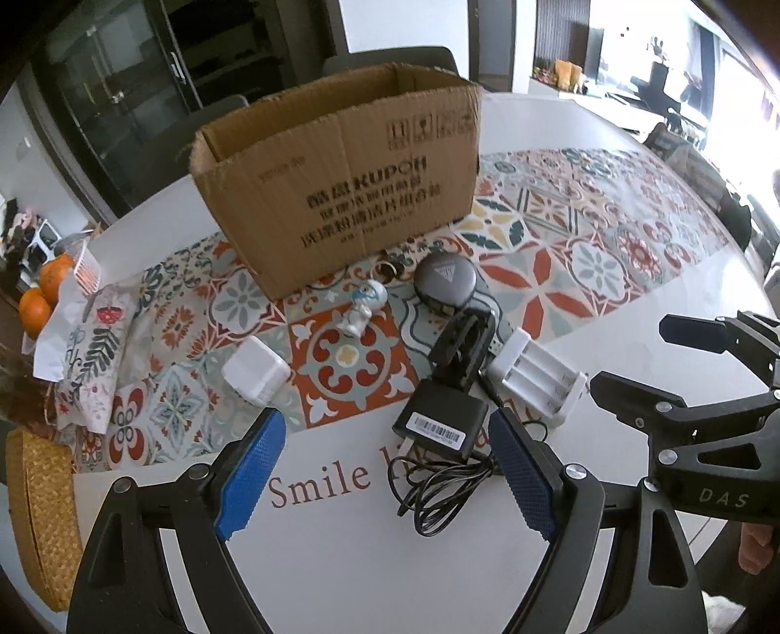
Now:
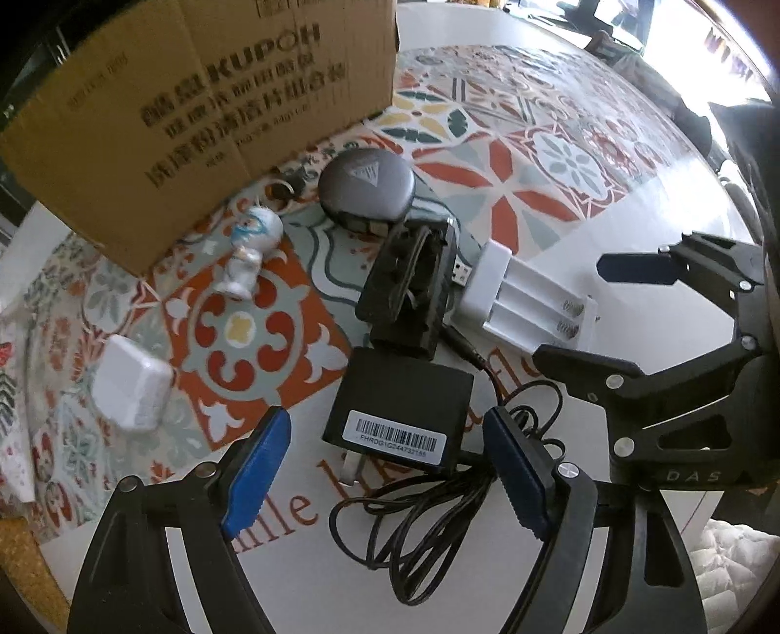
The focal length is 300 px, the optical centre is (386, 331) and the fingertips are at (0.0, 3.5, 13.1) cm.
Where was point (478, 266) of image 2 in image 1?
[506, 343]
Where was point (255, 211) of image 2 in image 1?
[372, 283]
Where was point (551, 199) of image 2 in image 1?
[573, 300]
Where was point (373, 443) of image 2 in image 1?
[423, 431]
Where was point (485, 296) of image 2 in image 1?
[506, 364]
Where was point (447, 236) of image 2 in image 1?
[489, 322]
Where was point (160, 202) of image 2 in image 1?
[304, 257]
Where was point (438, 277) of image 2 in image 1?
[477, 346]
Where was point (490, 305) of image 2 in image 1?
[508, 369]
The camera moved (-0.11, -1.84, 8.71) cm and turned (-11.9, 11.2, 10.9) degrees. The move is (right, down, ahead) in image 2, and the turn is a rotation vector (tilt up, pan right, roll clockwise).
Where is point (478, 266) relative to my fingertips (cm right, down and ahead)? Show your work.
Match in image 1: (506, 343)
Lens distortion: too large to triangulate
Estimated depth ~ 14.1 cm
Right of the camera ~ 4.5 cm
Down from the camera ~ -3.2 cm
Offset = (right, down, depth) - fingertips = (4.5, -3.2, 14.1) - (0.0, 3.5, 13.1) = (4.5, -6.7, 1.0) cm
Between the fingers? no
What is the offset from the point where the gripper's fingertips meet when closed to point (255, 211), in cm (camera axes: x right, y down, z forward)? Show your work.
Match in image 1: (372, 283)
Lens distortion: too large to triangulate
Estimated depth ~ 13.7 cm
Right of the camera ~ -6.8 cm
Down from the camera ~ -6.3 cm
Offset = (right, down, depth) - fingertips = (-6.8, -6.3, 13.7) - (0.0, 3.5, 13.1) = (-6.8, -9.8, 0.6) cm
Between the fingers? no
